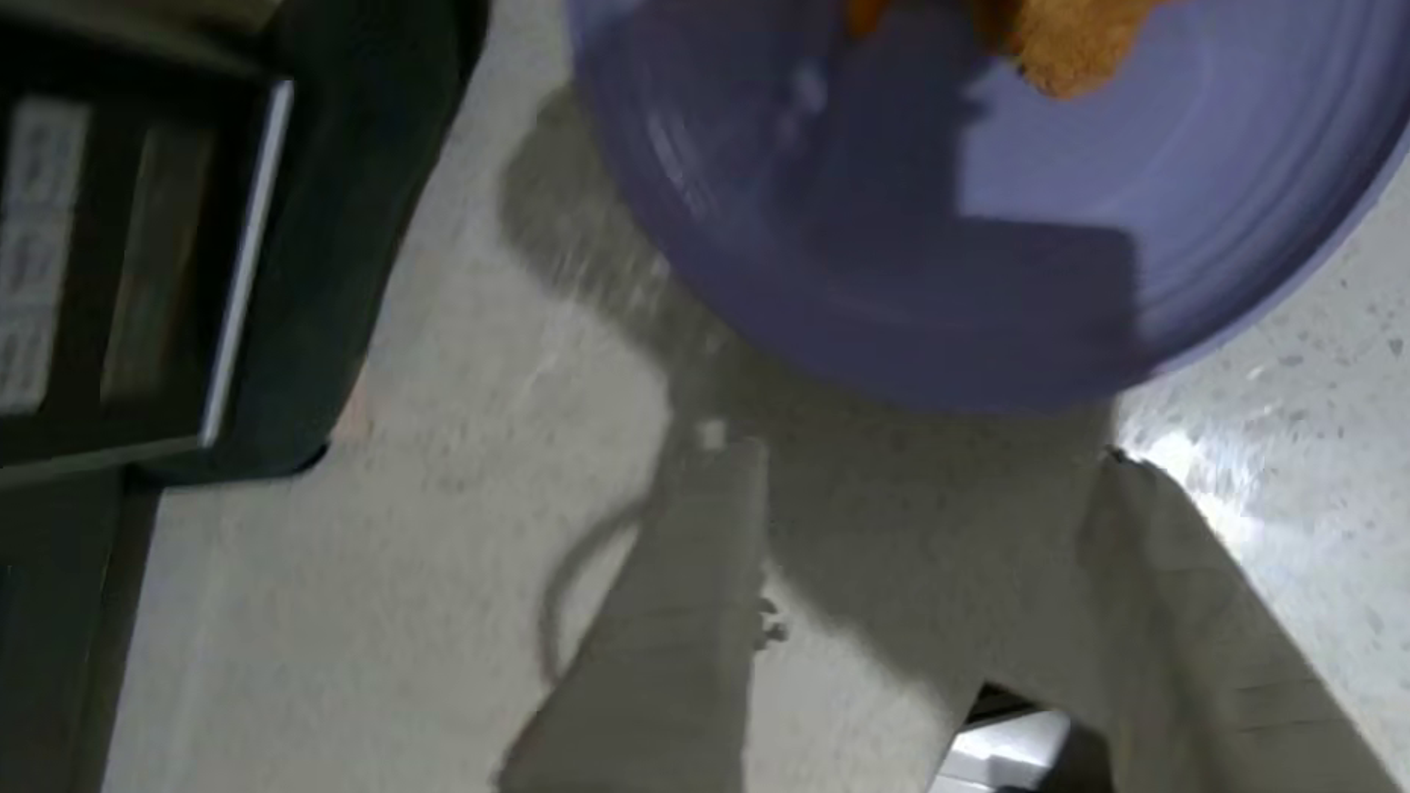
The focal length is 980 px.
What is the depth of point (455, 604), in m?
0.313
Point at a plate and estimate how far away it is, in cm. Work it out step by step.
Position in the image: (919, 257)
Edge pixels: (623, 197), (1378, 197)
Apparent size = 1378 - 623 = 755 px
Physical size ~ 17.4 cm
Distance = focal length * physical size / apparent size = 980 * 17.4 / 755 = 22.6 cm
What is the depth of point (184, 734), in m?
0.344
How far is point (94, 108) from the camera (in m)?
0.204
